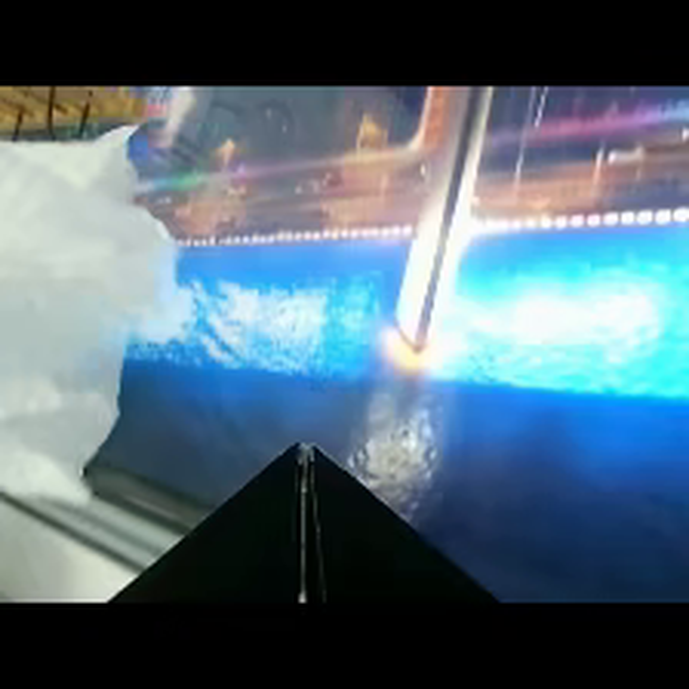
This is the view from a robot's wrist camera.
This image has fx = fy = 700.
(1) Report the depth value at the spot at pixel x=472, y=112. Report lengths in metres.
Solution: Its depth is about 0.456 m.
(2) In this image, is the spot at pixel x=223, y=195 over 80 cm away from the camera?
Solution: nope
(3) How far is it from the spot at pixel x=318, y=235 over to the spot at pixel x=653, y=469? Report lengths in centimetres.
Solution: Best guess: 28.4 cm.
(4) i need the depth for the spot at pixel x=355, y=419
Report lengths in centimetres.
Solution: The depth is 47.8 cm.
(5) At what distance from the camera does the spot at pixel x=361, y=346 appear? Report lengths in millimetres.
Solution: Maybe 486 mm.
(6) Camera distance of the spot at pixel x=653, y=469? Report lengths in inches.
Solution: Around 14.1 in.
